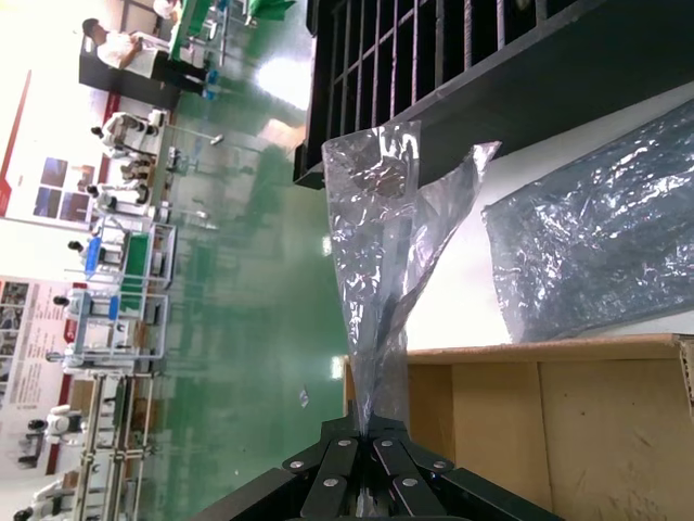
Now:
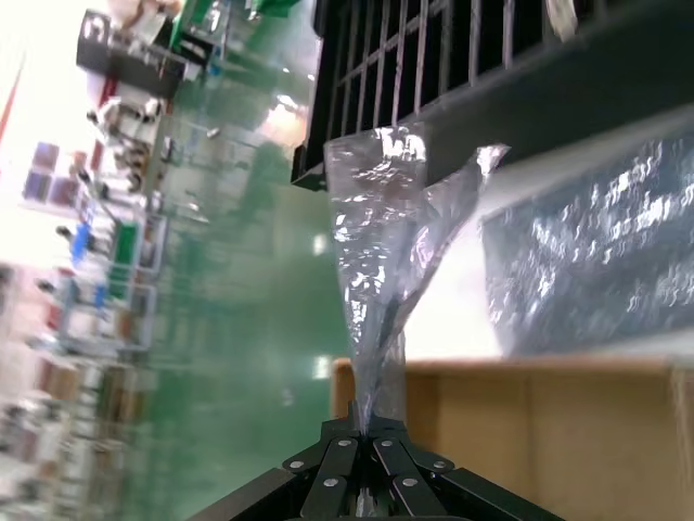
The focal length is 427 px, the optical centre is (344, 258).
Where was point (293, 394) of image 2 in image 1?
[309, 395]
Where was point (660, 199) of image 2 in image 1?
[664, 181]
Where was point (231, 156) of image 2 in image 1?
[236, 162]
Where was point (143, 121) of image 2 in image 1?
[147, 132]
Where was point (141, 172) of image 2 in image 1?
[148, 182]
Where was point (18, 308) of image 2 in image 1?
[35, 323]
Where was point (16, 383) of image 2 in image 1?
[36, 396]
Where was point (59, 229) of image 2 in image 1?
[71, 243]
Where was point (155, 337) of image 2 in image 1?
[170, 345]
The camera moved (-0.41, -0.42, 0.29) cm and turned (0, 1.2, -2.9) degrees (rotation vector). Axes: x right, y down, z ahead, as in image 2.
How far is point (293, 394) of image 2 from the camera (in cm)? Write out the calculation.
In image 1: (309, 395)
Lens distortion: small
Corrected for the turn = (309, 395) rotated by (0, -1.2, 2.9) degrees = (293, 393)
Parallax in y = 393 − 394 = -1 px, too small to triangulate
Depth ≈ 246.3 cm
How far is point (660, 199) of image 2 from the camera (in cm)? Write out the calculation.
In image 1: (664, 181)
Lens distortion: small
Corrected for the turn = (664, 181) rotated by (0, -1.2, 2.9) degrees = (654, 198)
Parallax in x = 654 − 660 = -6 px, too small to triangulate
Depth ≈ 35.4 cm
